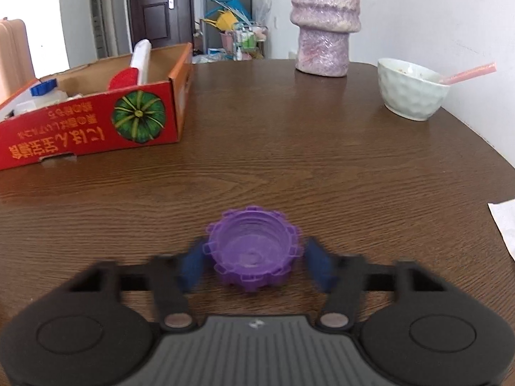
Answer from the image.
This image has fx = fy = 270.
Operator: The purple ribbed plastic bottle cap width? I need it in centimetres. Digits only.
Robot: 4.7
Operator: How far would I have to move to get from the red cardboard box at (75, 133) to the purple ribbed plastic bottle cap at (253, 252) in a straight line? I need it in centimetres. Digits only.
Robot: 24.2
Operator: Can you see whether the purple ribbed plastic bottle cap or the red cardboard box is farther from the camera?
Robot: red cardboard box
